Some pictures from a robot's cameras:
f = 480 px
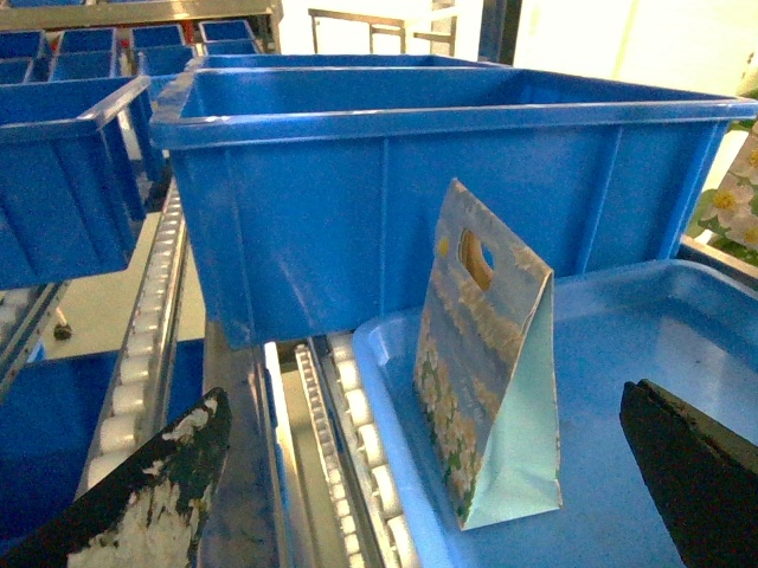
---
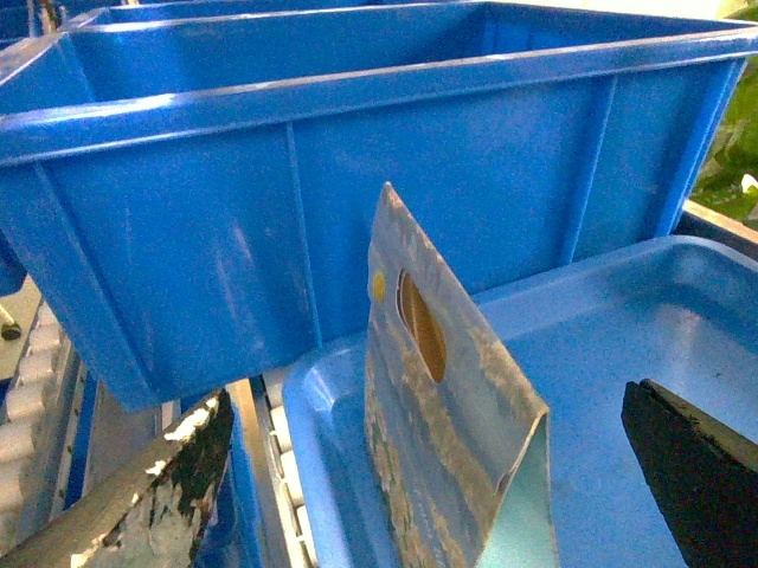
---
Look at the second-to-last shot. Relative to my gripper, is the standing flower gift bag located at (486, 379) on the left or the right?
Right
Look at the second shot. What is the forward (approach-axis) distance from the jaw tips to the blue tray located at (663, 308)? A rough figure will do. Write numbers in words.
Twenty-two centimetres
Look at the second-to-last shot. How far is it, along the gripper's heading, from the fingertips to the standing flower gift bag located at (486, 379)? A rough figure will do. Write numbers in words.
Ten centimetres
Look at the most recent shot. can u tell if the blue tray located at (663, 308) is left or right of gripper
Right
